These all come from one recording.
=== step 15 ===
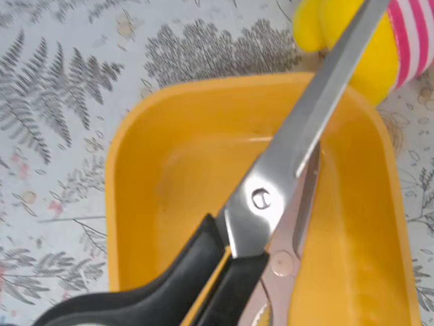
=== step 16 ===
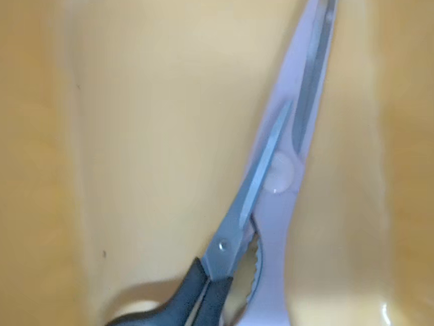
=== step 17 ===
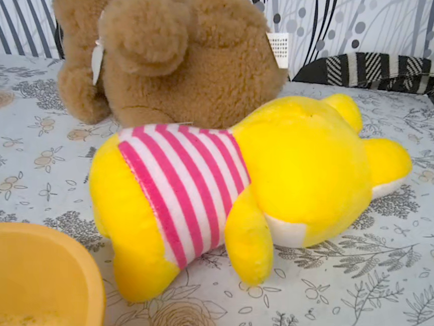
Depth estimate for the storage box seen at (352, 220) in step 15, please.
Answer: Looks like 23.0cm.
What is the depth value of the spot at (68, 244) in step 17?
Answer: Around 15.2cm.
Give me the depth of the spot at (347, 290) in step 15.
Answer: 22.6cm or so.
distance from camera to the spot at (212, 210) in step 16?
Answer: Roughly 15.3cm from the viewpoint.
